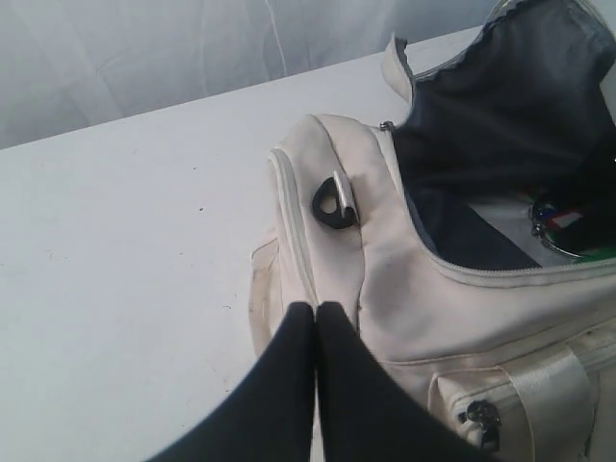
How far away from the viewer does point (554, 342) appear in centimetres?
25.3

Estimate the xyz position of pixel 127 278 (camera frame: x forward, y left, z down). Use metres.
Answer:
(0.543, 0.205, 0.079)

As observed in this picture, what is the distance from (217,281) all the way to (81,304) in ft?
0.496

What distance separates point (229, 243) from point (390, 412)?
0.500 meters

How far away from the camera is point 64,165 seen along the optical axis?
2.417ft

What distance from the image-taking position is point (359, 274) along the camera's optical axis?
279 millimetres

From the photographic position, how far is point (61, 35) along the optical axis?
2.532 ft

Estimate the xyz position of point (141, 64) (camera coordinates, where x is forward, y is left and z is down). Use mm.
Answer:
(834, 289, -253)

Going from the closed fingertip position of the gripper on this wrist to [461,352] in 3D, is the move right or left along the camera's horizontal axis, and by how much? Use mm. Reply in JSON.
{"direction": "right", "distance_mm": 77}

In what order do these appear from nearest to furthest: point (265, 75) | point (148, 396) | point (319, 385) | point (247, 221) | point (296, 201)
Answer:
point (319, 385) → point (296, 201) → point (148, 396) → point (247, 221) → point (265, 75)

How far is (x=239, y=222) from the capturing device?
0.582 m

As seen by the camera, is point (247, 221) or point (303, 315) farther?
point (247, 221)

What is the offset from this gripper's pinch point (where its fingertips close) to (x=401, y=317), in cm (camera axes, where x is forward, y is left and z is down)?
(13.4, -4.9, 2.6)

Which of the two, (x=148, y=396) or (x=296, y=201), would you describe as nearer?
(x=296, y=201)

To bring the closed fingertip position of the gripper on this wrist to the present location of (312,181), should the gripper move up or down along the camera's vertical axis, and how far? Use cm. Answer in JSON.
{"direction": "up", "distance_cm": 5.3}

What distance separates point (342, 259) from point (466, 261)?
0.270 feet

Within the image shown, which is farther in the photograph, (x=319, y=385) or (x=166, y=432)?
(x=166, y=432)

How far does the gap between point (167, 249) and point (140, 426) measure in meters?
0.209

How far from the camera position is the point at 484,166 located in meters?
0.428

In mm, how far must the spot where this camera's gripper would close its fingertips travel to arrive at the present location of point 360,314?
144

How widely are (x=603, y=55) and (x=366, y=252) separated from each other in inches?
11.38

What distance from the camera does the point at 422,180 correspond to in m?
0.410

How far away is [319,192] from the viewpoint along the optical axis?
0.340m

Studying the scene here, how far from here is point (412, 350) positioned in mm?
246

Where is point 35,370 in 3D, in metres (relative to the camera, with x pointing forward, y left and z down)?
(0.472, 0.268, 0.158)

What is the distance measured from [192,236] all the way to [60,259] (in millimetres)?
163

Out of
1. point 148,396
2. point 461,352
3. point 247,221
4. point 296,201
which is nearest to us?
point 461,352
